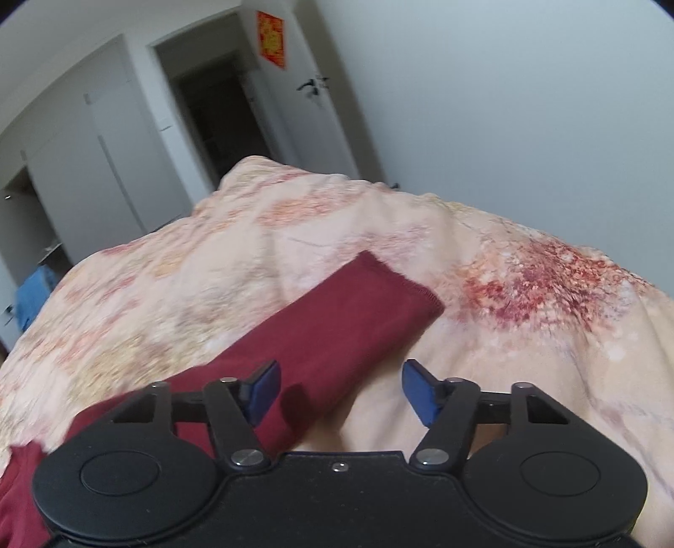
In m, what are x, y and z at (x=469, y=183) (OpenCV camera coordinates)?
(0.672, -0.557, 1.512)

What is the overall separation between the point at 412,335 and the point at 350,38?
2148 mm

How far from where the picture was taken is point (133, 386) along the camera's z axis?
25.4 cm

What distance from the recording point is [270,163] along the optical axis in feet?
3.452

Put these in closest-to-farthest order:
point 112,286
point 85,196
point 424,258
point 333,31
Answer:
point 424,258, point 112,286, point 333,31, point 85,196

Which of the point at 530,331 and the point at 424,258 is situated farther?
the point at 424,258

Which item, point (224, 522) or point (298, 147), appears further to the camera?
point (298, 147)

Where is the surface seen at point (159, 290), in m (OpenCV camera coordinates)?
(-0.291, 0.002, 0.443)

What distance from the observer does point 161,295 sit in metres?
0.417

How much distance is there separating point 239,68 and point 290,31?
222.8cm

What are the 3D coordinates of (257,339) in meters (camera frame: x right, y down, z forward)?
(-0.059, 0.035, 0.212)

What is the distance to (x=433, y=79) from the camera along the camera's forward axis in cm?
127.3

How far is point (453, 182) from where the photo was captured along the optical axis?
5.331ft

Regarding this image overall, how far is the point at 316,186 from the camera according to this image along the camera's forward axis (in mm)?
555

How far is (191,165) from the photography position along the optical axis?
225.6 cm

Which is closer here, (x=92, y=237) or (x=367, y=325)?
(x=367, y=325)

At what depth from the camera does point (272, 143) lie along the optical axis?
3679mm

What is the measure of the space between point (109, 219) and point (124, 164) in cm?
48.3

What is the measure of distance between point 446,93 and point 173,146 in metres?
2.088

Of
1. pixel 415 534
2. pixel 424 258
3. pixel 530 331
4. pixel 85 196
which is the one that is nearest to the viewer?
pixel 415 534

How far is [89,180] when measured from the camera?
1.909 m

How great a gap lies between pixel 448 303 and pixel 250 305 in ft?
0.566

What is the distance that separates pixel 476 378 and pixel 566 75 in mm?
1130
